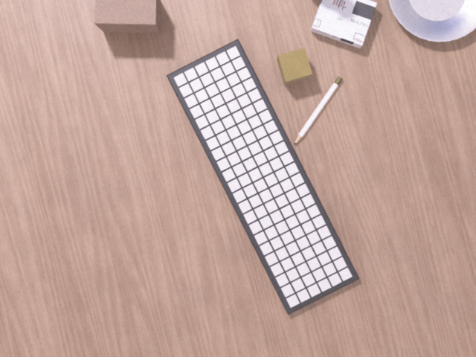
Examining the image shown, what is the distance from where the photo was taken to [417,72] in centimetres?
120.5

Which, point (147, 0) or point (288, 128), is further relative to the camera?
point (288, 128)

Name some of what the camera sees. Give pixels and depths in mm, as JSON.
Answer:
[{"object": "box", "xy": [344, 20], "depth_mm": 1175}, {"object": "keyboard", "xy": [262, 176], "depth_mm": 1194}]

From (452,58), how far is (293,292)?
45.9 centimetres

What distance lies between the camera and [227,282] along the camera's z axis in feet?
3.975

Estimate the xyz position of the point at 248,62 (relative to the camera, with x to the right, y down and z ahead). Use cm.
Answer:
(1.7, -18.7, 119.1)

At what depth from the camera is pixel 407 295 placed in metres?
1.212

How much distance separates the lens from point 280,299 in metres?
1.212

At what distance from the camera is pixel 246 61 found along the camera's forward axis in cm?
119.1

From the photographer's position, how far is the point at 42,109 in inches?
47.47

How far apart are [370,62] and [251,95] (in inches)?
7.90

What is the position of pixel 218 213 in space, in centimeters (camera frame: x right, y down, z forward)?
(-3.2, 5.6, 120.9)

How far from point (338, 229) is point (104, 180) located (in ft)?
1.276

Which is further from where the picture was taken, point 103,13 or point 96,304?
point 96,304

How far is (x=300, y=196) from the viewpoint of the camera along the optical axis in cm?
119.5

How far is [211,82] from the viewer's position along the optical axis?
118.8 centimetres

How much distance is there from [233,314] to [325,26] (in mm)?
487

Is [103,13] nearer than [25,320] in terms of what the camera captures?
Yes
